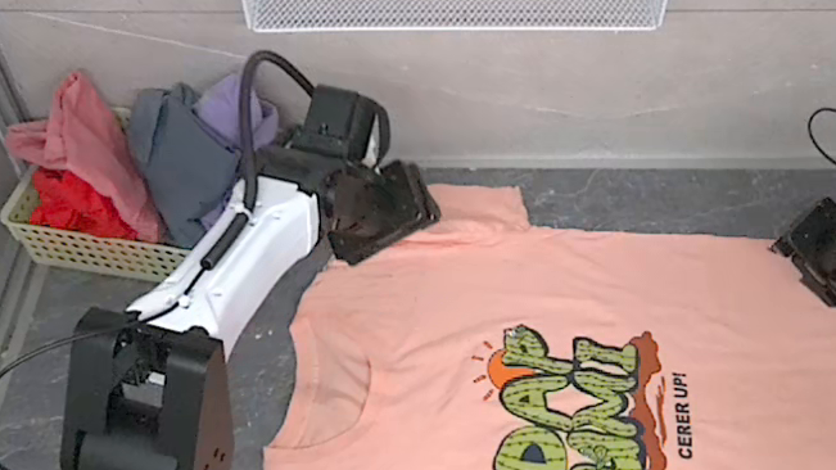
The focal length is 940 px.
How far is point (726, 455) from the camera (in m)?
0.971
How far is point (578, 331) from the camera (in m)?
1.067
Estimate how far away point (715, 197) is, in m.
1.199
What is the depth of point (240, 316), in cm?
64.0
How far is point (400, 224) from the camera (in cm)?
89.5
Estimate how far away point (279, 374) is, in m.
1.032
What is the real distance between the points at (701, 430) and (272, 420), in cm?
45.3
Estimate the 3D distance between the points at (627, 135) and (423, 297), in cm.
36.0
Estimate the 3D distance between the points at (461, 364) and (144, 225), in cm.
38.7
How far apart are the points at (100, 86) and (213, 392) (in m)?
0.700
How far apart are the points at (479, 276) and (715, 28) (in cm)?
40.3
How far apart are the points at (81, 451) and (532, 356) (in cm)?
56.3
